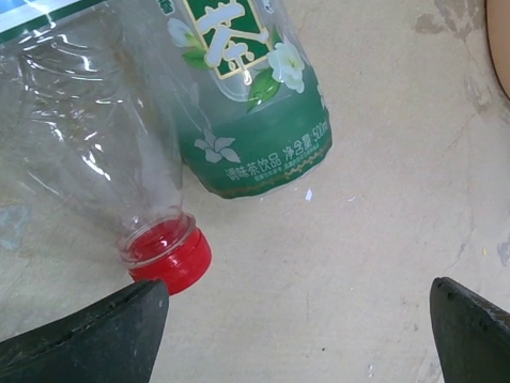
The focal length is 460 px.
how far till the fingertips are even with the green tea bottle
[1] 0.03 m
[2] 0.07 m
[3] 0.01 m
[4] 0.14 m
2
How big is the sideways gap from the hand to the green tea bottle, and which way?
[1] 0.03 m right
[2] 0.03 m left
2
